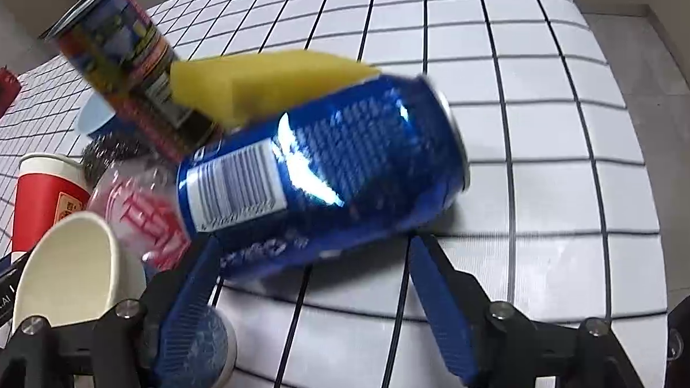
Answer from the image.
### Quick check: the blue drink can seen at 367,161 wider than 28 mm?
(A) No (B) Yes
B

